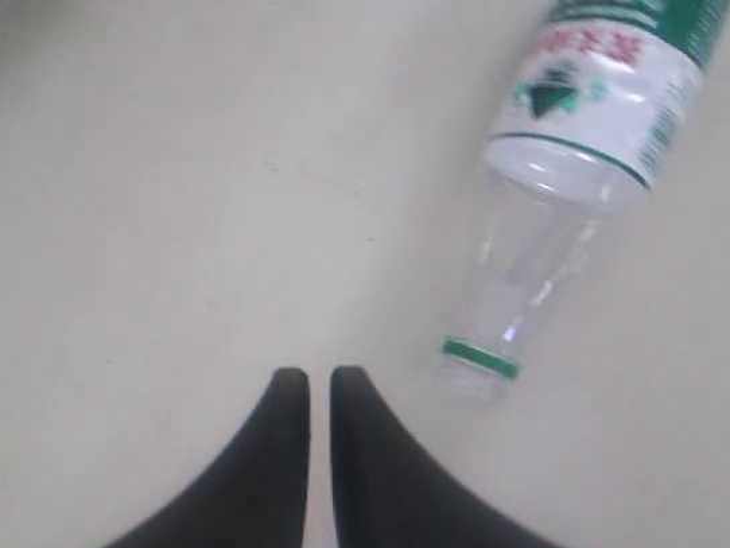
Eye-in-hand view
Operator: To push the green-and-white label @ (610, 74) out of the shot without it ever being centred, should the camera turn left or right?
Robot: left
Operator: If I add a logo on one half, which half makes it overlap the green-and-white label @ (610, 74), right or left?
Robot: right
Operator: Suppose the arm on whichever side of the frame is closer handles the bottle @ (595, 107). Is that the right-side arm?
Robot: yes
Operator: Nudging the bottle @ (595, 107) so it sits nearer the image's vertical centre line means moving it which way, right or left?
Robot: left
